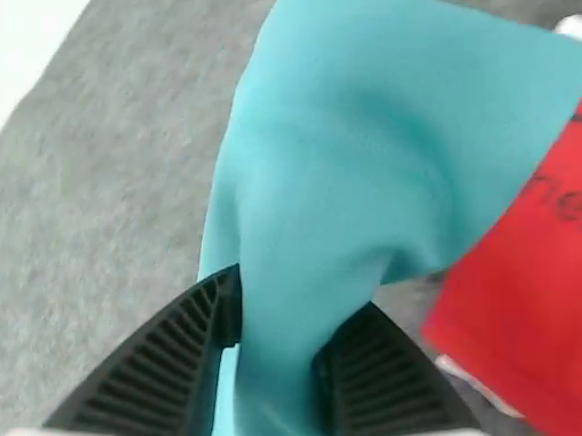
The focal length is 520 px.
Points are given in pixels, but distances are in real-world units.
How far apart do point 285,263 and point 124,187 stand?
26.4 centimetres

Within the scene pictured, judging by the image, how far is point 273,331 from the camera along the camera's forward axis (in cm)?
11.8

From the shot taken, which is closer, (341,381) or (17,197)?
(341,381)

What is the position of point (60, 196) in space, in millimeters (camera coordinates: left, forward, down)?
(162, 370, -16)

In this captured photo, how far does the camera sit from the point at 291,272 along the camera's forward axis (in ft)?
0.376

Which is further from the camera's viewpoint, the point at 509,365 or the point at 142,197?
the point at 142,197

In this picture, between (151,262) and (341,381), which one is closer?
(341,381)

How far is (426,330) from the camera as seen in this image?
0.242 metres

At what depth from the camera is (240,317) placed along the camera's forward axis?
122 millimetres

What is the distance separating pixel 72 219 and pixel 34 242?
0.116ft

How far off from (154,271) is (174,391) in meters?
0.257

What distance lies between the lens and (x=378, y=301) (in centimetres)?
28.9

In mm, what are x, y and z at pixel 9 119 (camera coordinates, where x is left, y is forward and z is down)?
(209, 391, -73)

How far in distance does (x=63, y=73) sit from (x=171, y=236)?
0.497ft

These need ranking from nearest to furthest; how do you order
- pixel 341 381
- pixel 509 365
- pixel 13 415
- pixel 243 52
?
1. pixel 341 381
2. pixel 509 365
3. pixel 243 52
4. pixel 13 415

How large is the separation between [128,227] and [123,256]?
0.020 metres

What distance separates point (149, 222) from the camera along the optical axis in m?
0.343

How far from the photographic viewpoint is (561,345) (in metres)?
0.214

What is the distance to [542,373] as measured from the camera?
0.217m

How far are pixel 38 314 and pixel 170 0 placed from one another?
0.234 metres

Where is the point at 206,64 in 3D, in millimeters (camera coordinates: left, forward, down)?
(55, 338, -101)

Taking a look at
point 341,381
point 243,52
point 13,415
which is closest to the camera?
point 341,381

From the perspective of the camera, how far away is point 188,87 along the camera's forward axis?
34.2 centimetres
